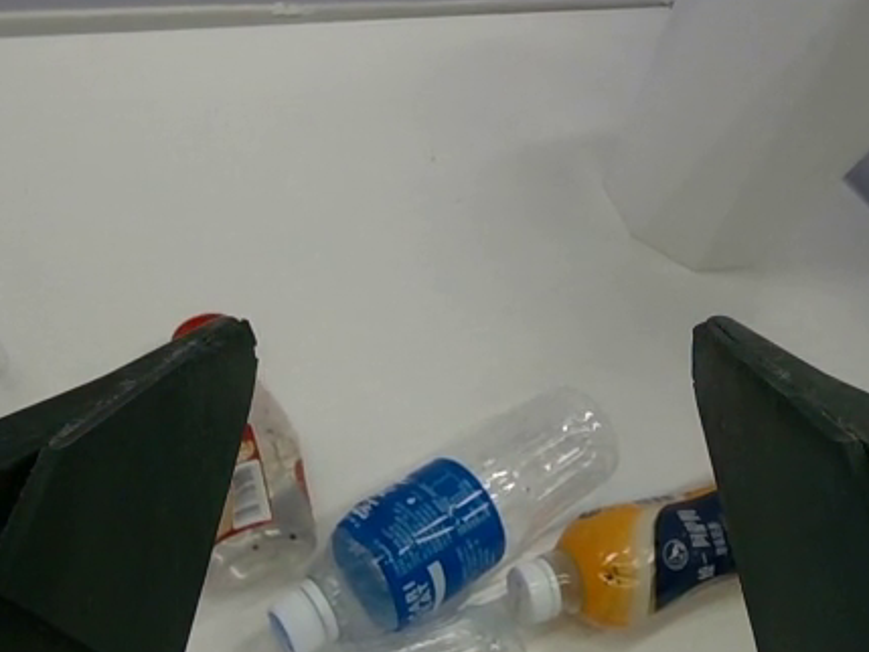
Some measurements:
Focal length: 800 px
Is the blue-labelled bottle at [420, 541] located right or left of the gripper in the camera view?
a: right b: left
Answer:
b
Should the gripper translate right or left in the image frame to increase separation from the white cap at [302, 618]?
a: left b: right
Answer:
b
